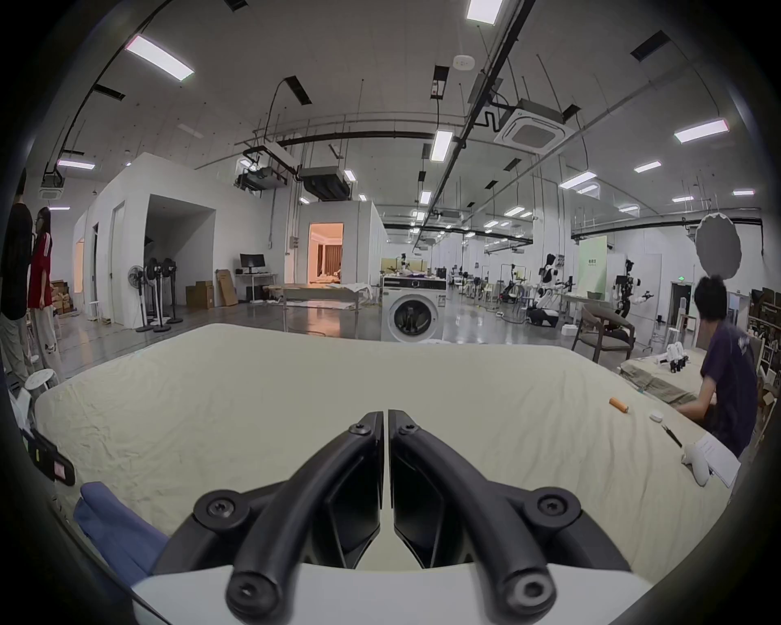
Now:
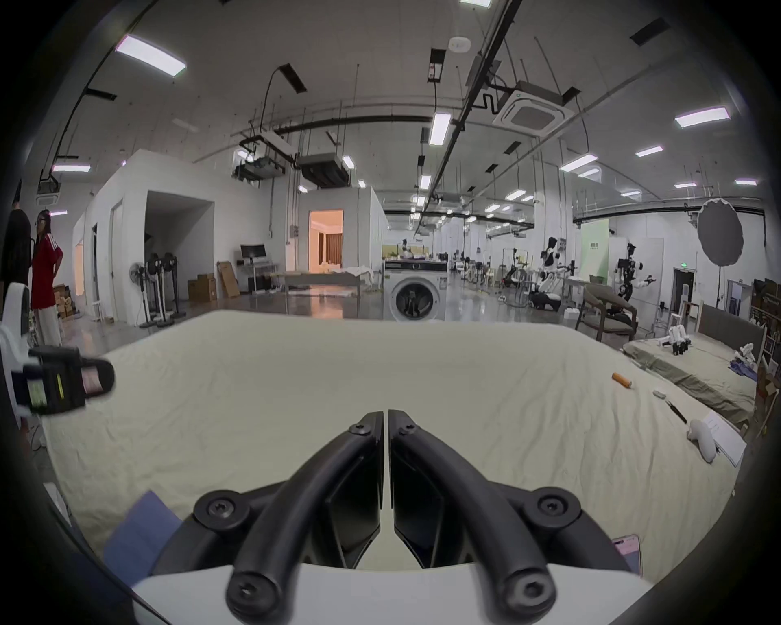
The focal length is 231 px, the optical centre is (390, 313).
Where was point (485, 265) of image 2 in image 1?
[483, 280]
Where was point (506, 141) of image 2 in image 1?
[506, 158]
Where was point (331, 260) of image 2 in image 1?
[330, 271]
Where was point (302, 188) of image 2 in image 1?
[303, 200]
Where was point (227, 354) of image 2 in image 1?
[225, 371]
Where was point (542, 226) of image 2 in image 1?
[540, 242]
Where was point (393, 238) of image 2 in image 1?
[392, 252]
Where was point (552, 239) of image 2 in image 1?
[550, 256]
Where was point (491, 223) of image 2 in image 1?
[489, 238]
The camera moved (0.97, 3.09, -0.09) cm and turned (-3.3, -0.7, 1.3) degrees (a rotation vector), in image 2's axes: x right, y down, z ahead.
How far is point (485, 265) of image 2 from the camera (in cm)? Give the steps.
In image 1: (483, 280)
Lens distortion: small
Corrected for the turn = (483, 280) rotated by (3.3, 0.7, -1.3) degrees = (486, 264)
Disparity in x = 486 - 485 = 1 px, too small to triangulate
Depth ~ 785.6 cm
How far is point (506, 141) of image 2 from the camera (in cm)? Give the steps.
In image 1: (506, 158)
Lens distortion: too large to triangulate
Depth ~ 580.5 cm
